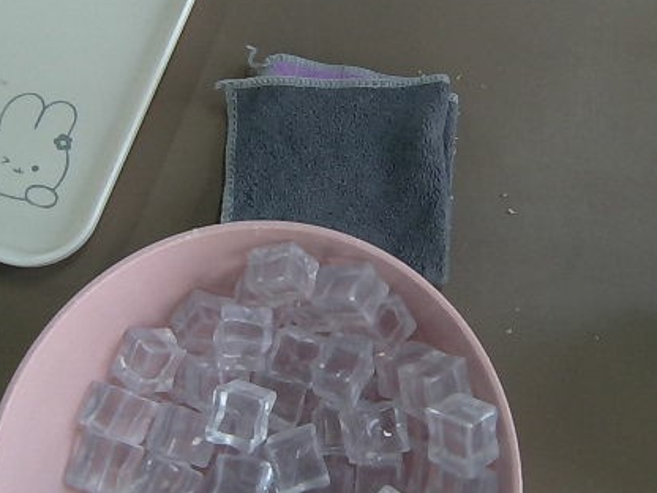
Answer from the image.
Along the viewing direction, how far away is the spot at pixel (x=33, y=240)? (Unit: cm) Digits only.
40.3
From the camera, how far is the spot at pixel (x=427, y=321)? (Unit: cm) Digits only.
29.8
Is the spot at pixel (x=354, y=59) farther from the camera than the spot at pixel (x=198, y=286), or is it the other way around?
spot at pixel (x=354, y=59)
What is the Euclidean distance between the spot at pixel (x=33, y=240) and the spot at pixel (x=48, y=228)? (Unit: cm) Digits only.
1.0
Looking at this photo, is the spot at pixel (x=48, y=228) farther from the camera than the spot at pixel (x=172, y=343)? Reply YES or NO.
YES
